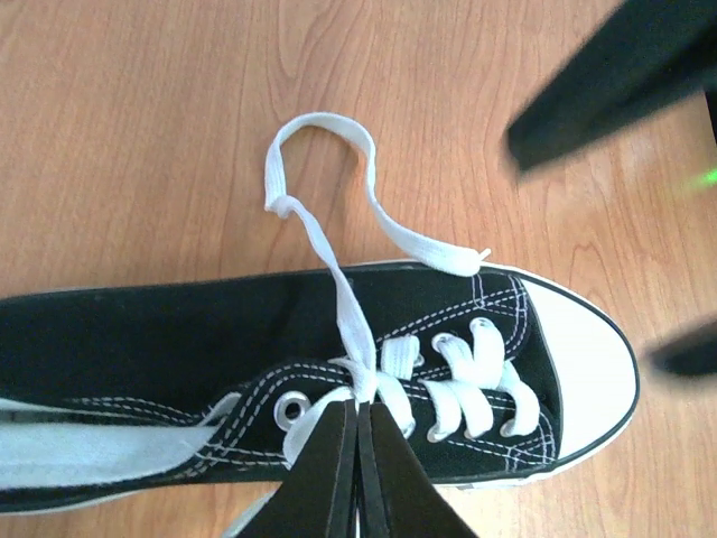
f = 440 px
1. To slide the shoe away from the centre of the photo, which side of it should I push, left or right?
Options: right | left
right
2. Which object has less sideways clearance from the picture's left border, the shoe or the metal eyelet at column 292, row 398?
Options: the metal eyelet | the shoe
the shoe
